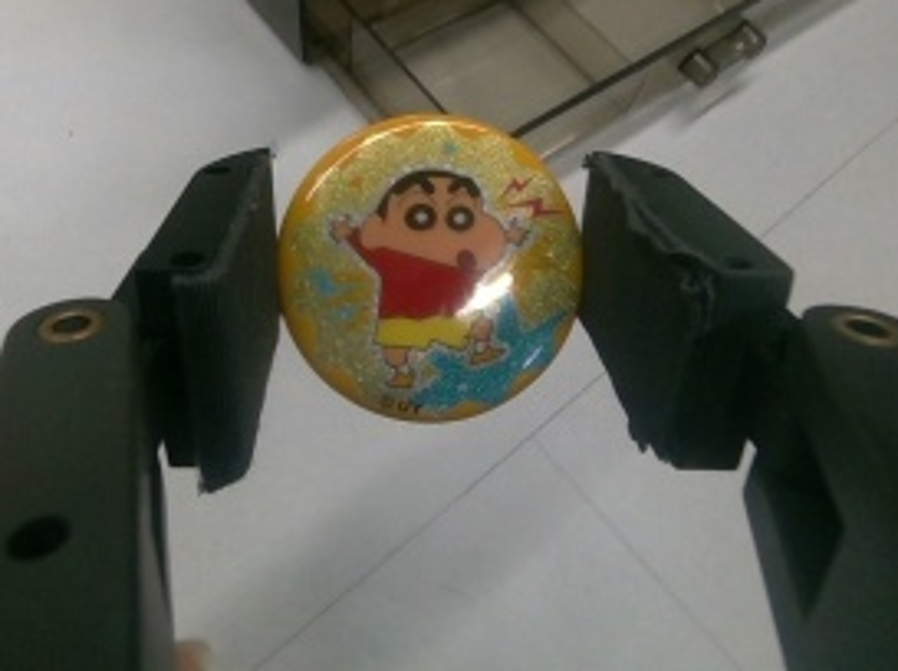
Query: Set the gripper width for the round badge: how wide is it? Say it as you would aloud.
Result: four centimetres
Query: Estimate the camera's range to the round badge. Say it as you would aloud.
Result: ten centimetres
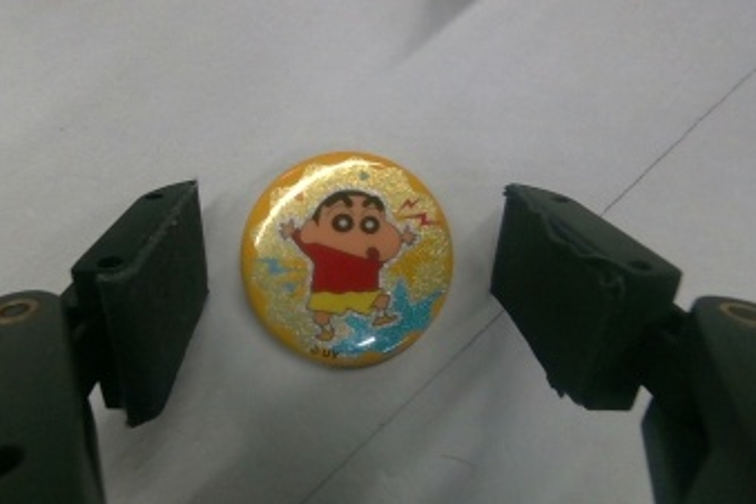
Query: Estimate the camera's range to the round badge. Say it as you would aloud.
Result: ten centimetres
